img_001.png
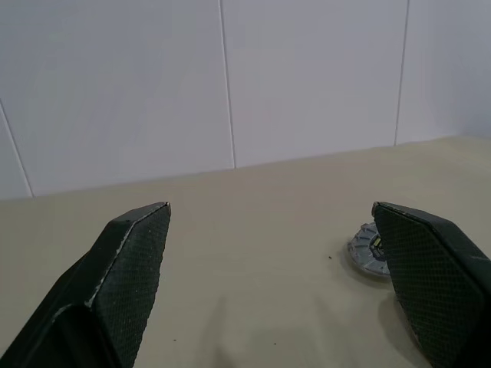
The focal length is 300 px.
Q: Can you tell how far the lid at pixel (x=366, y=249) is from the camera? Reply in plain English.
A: From the look of it, the lid at pixel (x=366, y=249) is 268mm from the camera.
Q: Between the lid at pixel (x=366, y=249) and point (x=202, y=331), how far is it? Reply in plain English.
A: Point (x=202, y=331) and the lid at pixel (x=366, y=249) sit about 155mm from each other.
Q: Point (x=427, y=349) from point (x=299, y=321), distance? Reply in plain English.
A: The distance of point (x=427, y=349) from point (x=299, y=321) is about 164mm.
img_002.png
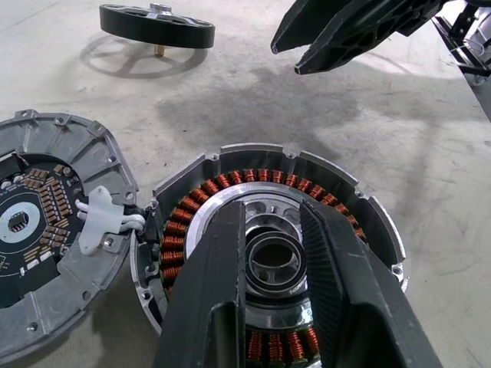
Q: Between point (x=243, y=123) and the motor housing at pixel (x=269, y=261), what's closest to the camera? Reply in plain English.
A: Of point (x=243, y=123) and the motor housing at pixel (x=269, y=261), the lower depth value goes to the motor housing at pixel (x=269, y=261).
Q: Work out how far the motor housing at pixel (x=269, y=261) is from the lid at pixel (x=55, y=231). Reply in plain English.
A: The distance separating the motor housing at pixel (x=269, y=261) and the lid at pixel (x=55, y=231) is roughly 75mm.
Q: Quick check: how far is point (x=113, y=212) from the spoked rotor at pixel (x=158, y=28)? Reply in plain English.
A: Point (x=113, y=212) and the spoked rotor at pixel (x=158, y=28) are 146mm apart.
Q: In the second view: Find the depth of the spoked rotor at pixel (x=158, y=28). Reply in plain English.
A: The spoked rotor at pixel (x=158, y=28) has a depth from the camera of 194mm.
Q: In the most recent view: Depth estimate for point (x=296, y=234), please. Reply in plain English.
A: The depth of point (x=296, y=234) is 116mm.
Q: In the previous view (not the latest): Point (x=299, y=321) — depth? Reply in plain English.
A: From where the picture was taken, point (x=299, y=321) is about 225mm away.
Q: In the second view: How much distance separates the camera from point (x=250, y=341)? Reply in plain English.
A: The camera sees point (x=250, y=341) at a depth of 90mm.
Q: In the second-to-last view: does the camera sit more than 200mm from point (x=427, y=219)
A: no
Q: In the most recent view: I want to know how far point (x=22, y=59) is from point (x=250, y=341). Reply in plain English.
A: The estimated distance from point (x=250, y=341) to point (x=22, y=59) is 247mm.
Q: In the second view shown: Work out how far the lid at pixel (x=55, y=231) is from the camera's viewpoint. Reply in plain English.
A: The estimated depth of the lid at pixel (x=55, y=231) from the camera is 104mm.
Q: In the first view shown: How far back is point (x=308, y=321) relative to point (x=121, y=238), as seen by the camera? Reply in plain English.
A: The depth offset of point (x=308, y=321) relative to point (x=121, y=238) is 154mm.
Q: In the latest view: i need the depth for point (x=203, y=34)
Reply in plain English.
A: The z-distance from the camera to point (x=203, y=34) is 211mm.
